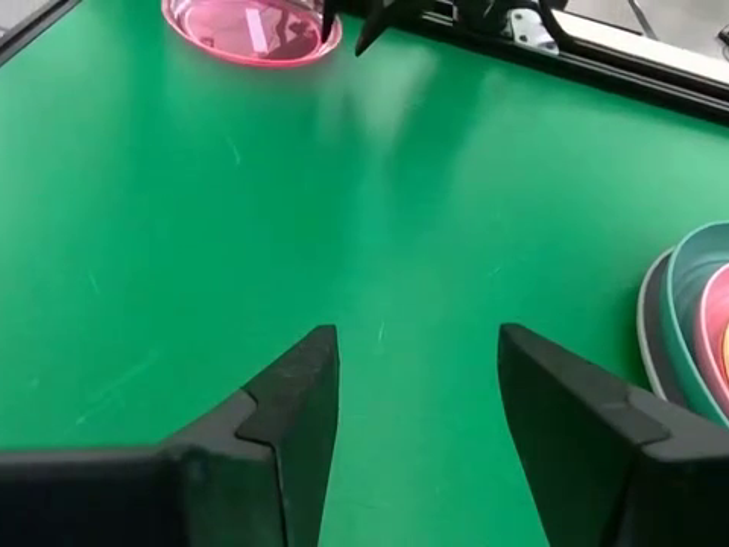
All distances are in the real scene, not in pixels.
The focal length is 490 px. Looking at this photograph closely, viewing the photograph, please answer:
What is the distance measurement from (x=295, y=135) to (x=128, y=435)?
0.234 metres

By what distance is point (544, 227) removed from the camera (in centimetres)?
36.1

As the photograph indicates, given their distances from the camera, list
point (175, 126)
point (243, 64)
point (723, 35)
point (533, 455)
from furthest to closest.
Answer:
point (723, 35), point (243, 64), point (175, 126), point (533, 455)

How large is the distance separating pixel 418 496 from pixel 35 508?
21.5cm

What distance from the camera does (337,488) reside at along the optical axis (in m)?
0.222

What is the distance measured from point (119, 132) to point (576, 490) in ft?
1.134

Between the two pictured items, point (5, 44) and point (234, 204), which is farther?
point (5, 44)

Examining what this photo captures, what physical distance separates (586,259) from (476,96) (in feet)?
0.625

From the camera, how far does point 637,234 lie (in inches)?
14.92

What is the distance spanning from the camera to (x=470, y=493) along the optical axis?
232 millimetres

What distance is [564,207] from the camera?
1.246 ft

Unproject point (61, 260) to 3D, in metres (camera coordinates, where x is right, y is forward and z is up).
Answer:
(-0.161, 0.262, 0.007)

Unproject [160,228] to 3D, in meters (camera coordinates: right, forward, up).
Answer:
(-0.119, 0.288, 0.026)

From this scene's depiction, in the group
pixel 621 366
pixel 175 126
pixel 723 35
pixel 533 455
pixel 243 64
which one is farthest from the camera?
pixel 723 35

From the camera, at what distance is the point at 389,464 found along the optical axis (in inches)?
9.17

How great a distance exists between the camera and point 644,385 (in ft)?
0.963

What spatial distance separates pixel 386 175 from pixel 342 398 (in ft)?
0.576

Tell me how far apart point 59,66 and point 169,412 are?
0.283 meters

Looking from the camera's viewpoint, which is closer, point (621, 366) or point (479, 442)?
point (479, 442)

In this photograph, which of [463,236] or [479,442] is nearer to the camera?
[479,442]

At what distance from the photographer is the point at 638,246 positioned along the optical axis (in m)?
0.370

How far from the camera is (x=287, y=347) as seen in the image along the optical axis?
26.0 cm

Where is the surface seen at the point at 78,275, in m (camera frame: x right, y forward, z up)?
(-0.150, 0.259, -0.001)
